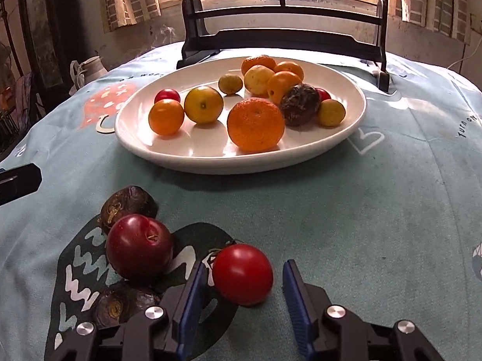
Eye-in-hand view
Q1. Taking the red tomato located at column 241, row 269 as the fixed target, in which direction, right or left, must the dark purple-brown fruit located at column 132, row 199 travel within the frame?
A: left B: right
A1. B: right

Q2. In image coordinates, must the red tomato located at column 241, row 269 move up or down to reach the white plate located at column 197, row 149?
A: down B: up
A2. B: up

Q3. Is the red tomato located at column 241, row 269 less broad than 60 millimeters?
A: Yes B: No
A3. A: Yes

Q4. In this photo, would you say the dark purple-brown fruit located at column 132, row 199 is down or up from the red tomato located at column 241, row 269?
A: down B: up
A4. B: up

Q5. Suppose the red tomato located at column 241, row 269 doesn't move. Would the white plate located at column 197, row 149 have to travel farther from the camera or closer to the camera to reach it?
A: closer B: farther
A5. A: closer

